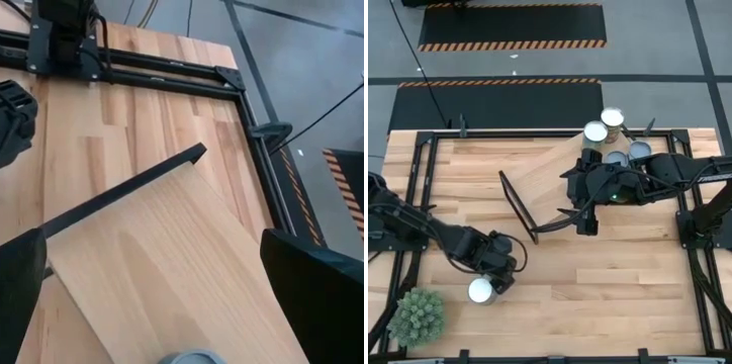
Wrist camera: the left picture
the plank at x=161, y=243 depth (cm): 32.6
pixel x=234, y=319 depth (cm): 31.9
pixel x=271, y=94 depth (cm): 236.1
